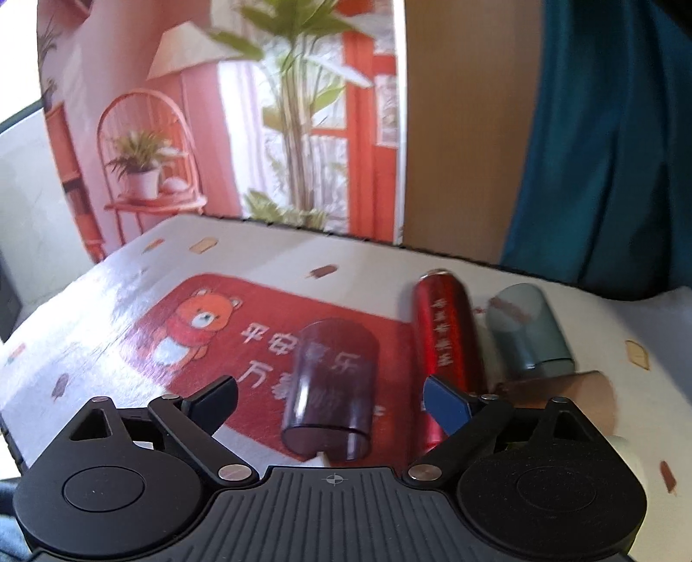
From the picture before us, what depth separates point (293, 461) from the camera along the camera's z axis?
22.5cm

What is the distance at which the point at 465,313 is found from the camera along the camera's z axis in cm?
26.2

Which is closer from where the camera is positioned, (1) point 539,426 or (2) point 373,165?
(1) point 539,426

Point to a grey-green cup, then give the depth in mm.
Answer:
(530, 333), 243 mm

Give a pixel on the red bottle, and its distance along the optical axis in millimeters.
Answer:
(446, 337), 240 millimeters

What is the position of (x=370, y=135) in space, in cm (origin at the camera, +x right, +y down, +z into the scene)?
(7.0, -33.4, 58.5)

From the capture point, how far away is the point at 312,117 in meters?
0.585

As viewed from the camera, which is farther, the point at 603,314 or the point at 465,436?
the point at 603,314

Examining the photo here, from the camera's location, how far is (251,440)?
24.0cm

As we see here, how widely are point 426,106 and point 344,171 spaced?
22.9 cm

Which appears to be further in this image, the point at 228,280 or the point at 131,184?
the point at 131,184

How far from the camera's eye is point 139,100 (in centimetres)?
61.2

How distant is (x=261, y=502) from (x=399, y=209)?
0.682 m

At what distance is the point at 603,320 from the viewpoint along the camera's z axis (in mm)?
313

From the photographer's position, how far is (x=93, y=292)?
1.368 feet

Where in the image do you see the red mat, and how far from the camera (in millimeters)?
[242, 329], 344 millimeters

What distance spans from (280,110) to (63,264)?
1593 mm

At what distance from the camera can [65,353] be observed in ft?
1.021

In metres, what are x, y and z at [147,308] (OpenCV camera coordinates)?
(-0.252, 0.009, 0.379)

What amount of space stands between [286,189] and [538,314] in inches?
24.03

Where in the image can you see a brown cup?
[571,394]
